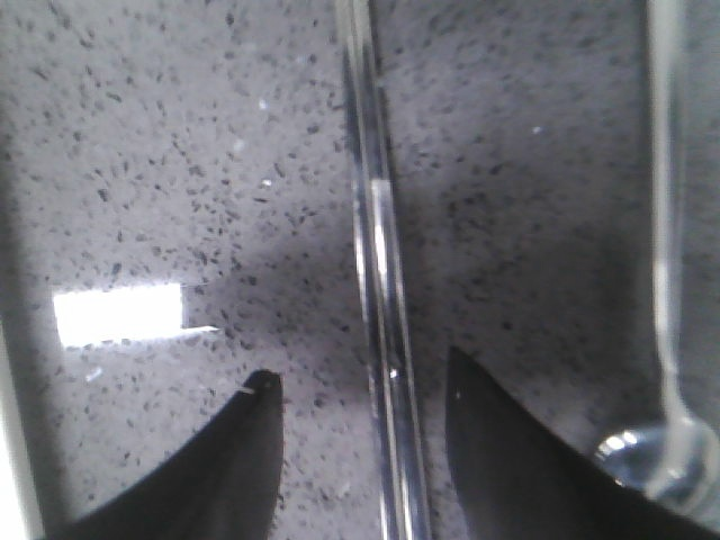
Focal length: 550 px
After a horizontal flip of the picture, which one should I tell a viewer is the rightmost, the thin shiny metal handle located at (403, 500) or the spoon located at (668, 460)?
the thin shiny metal handle
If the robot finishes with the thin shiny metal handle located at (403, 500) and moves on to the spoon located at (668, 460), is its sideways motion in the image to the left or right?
right
